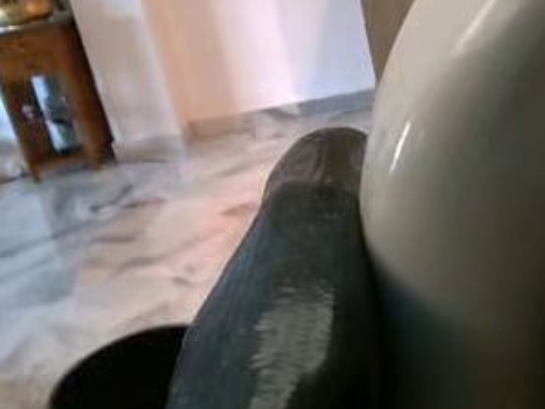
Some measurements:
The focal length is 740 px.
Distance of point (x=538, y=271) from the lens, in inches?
approximately 2.5 inches
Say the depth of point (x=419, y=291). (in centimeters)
approximately 6.6 centimeters
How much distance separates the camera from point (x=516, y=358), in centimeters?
approximately 6.7 centimeters
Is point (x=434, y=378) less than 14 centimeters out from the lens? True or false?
true
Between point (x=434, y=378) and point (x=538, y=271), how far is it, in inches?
approximately 0.6 inches
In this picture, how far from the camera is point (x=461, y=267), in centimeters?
approximately 6.3 centimeters
